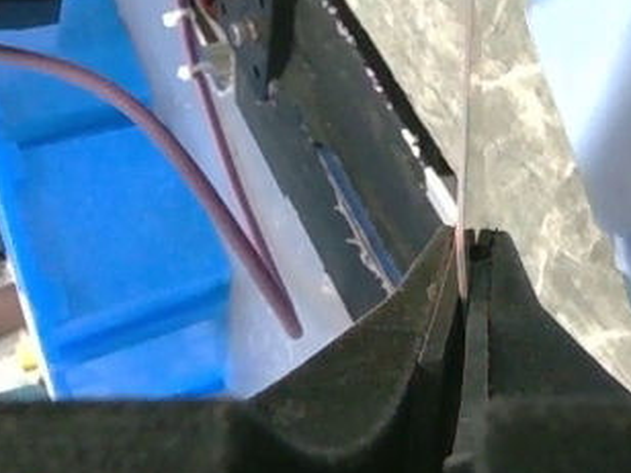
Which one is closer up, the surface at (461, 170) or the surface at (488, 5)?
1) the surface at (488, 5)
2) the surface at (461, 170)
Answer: 1) the surface at (488, 5)
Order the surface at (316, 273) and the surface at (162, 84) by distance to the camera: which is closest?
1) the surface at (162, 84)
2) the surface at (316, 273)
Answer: 2) the surface at (316, 273)
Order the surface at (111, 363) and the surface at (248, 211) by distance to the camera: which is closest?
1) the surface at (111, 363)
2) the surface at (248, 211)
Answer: 2) the surface at (248, 211)
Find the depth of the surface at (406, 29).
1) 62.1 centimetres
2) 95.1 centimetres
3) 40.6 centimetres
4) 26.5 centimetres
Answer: 4) 26.5 centimetres
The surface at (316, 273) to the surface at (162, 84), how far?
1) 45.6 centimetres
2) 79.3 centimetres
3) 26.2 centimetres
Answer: 3) 26.2 centimetres
